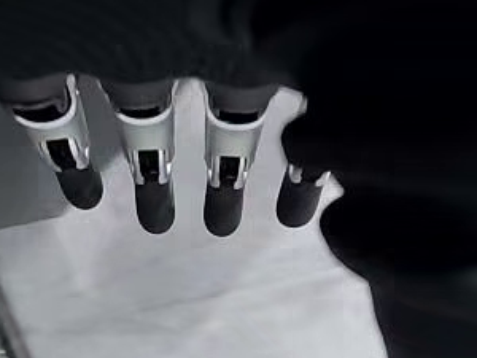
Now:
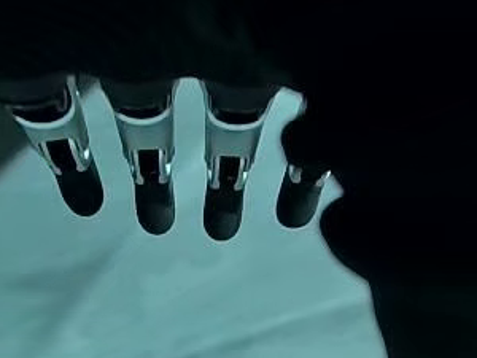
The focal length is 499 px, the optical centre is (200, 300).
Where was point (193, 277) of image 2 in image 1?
hidden
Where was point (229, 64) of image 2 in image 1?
on the gripper
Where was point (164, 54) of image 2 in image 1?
on the gripper
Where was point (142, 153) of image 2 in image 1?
on the gripper
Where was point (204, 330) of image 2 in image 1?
hidden
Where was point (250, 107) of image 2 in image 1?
on the gripper
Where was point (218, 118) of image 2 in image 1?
on the gripper
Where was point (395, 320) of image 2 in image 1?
on the gripper
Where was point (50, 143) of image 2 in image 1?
on the gripper
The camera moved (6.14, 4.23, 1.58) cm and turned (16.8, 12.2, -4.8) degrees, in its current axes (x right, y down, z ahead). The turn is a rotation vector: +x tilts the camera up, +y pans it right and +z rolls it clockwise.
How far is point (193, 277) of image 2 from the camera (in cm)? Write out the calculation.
Match in image 1: hidden, so can't triangulate
Depth by eye ≈ 29.1 cm
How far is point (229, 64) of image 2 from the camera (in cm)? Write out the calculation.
Match in image 1: it moves with the camera, so can't triangulate
Depth by eye ≈ 7.2 cm
